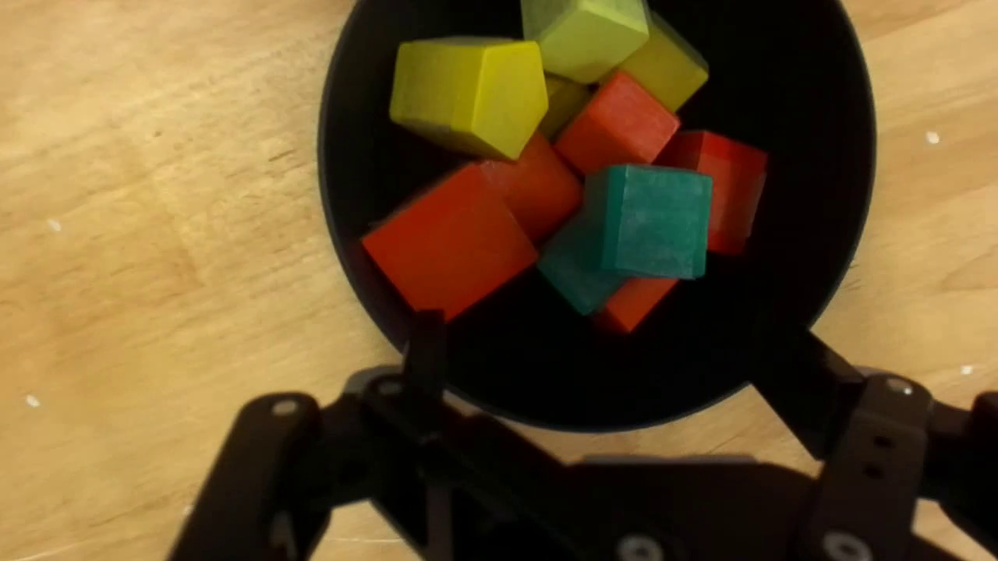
Does a 8 centimetres opening suffice to grasp the green block across its width?
yes
From the camera, how far is the green block?
~17.5 centimetres
